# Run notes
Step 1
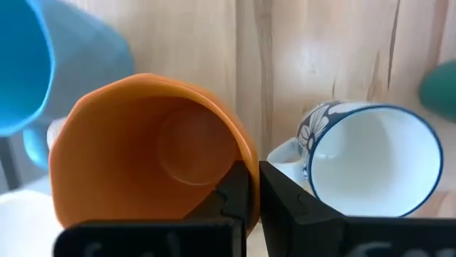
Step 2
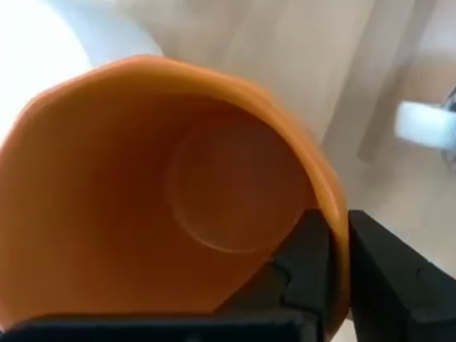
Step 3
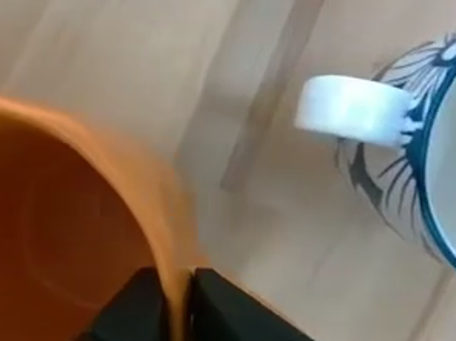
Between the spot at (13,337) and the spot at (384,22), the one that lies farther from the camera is the spot at (384,22).
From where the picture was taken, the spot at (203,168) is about 244 millimetres away.
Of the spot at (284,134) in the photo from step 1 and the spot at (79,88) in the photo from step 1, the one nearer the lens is the spot at (79,88) in the photo from step 1.
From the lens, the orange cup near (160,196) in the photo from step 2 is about 168 millimetres away.
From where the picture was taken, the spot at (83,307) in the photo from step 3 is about 165 millimetres away.
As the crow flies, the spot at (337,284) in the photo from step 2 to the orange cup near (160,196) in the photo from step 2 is 96 millimetres.
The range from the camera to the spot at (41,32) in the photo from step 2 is 157 millimetres.
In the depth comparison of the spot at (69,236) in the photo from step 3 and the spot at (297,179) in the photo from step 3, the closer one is the spot at (69,236) in the photo from step 3.
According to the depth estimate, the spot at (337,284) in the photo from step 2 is 87 millimetres from the camera.
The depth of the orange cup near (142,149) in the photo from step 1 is 148 millimetres.
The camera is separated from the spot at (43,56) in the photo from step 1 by 178 millimetres.
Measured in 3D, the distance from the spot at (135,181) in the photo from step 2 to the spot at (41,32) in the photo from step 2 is 63 millimetres.
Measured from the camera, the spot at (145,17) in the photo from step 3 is 189 millimetres away.
